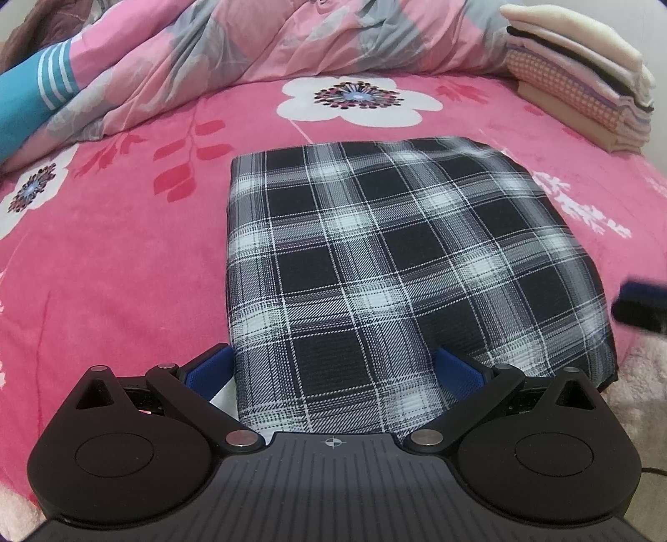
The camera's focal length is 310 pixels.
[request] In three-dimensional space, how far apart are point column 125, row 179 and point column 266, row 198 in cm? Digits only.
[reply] 24.0
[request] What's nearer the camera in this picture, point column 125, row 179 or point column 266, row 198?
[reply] point column 266, row 198
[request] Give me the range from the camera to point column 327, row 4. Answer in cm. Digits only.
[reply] 45.3
